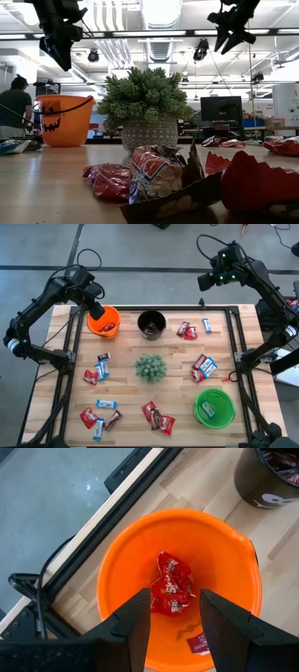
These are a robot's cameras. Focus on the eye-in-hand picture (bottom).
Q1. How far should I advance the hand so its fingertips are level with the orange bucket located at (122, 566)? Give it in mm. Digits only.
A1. 120

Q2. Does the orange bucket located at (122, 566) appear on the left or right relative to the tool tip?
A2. left

